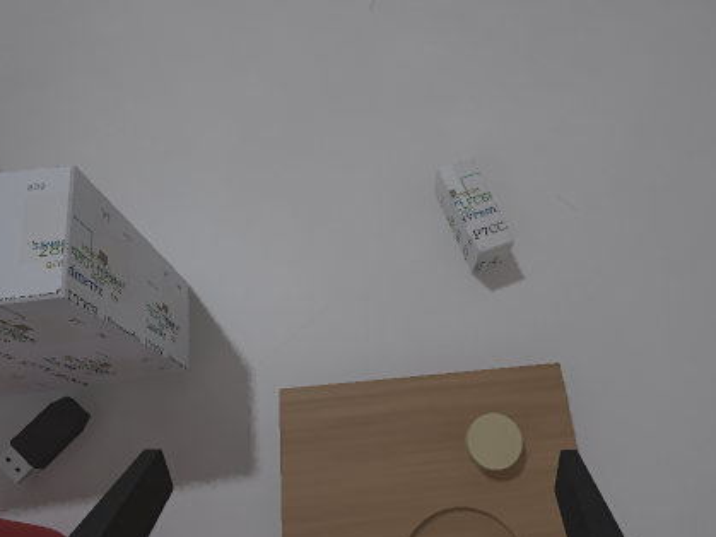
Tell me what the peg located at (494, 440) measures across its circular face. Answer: 0.9 inches
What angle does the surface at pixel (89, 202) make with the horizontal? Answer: 90°
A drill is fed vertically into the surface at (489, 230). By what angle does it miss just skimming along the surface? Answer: 90°
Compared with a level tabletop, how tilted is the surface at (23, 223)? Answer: 0°
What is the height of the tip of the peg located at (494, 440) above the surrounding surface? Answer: 0.4 inches
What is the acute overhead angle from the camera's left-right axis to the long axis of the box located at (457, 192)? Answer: 71°
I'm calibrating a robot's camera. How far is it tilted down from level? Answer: 66°
